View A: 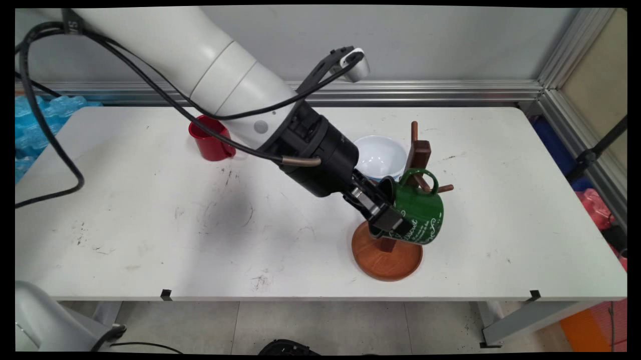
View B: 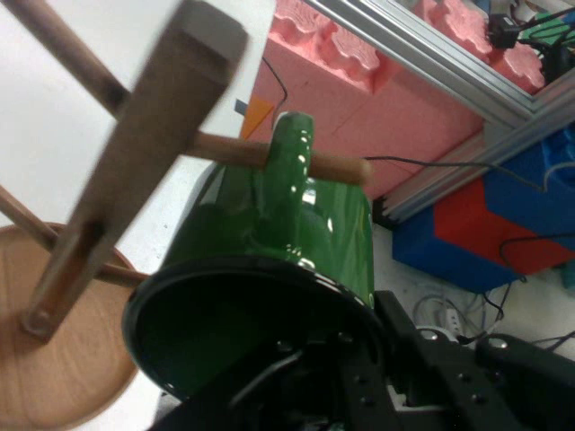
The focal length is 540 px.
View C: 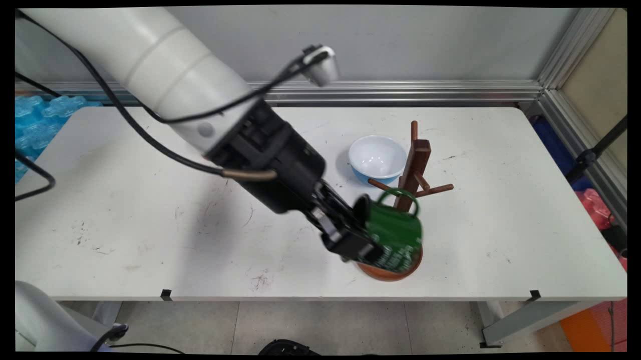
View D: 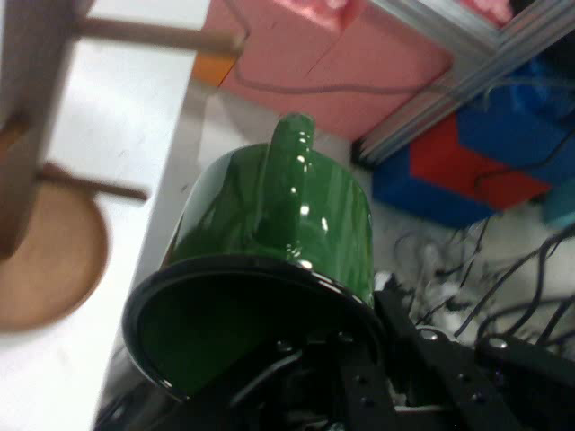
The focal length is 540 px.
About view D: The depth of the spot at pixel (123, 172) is 0.488 m.
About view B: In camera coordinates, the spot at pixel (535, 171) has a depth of 1.124 m.
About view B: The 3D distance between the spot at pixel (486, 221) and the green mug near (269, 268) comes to 1.211 m.
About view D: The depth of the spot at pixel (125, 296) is 0.436 m.
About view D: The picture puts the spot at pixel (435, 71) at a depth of 1.241 m.
